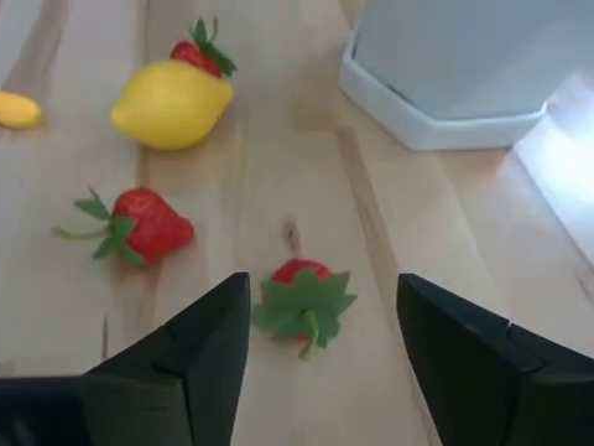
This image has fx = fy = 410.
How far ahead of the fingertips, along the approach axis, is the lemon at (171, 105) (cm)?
Depth-wise, along the approach, the lemon at (171, 105) lies in front of the fingers by 10.6 centimetres.
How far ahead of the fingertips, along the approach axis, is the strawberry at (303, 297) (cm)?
Depth-wise, along the approach, the strawberry at (303, 297) lies in front of the fingers by 3.4 centimetres.
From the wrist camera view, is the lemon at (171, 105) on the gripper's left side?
yes
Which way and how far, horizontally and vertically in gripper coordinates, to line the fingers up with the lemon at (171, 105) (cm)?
The in-plane displacement from the gripper axis to the lemon at (171, 105) amounts to 7.1 centimetres left and 3.9 centimetres up.
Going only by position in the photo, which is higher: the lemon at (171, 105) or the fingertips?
In the photo, the lemon at (171, 105) appears higher than the fingertips.
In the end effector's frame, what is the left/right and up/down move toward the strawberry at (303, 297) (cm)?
Aligning the claw with the strawberry at (303, 297) in the end effector's frame takes 0.8 centimetres left and 2.3 centimetres down.
